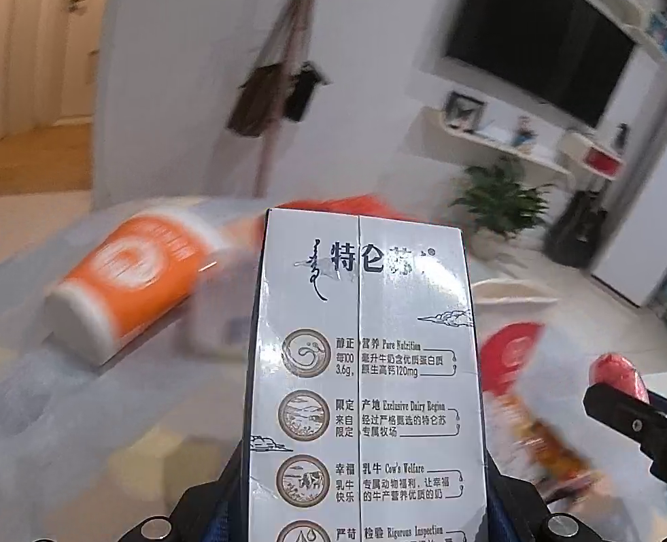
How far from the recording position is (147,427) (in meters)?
0.196

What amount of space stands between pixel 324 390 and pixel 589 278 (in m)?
2.830

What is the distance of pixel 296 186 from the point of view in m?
1.840

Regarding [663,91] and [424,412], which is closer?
[424,412]

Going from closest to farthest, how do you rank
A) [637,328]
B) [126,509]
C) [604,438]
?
1. [126,509]
2. [604,438]
3. [637,328]

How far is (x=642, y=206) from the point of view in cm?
203.1

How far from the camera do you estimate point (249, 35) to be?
138.6cm

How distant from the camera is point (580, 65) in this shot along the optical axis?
5.427 ft

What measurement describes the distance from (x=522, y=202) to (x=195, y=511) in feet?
6.717

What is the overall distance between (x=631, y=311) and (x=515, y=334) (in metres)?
2.672

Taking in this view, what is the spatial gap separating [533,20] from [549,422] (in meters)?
1.896

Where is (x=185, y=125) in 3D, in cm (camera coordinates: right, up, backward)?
(-58.5, 59.5, -153.3)

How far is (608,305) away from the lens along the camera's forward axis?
215.7cm

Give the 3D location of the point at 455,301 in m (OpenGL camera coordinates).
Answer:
(0.030, -0.007, -0.101)

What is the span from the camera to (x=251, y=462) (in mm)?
75

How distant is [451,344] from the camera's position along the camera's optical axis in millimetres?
95

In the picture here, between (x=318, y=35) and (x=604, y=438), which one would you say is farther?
(x=318, y=35)

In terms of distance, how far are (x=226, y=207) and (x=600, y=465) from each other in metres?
0.389

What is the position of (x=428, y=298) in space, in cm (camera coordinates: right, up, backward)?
(2.3, -0.6, -9.9)

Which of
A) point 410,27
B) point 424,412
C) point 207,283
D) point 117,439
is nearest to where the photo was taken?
point 424,412

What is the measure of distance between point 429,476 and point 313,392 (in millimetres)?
31

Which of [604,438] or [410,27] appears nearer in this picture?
[604,438]

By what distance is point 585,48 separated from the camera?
159.4cm
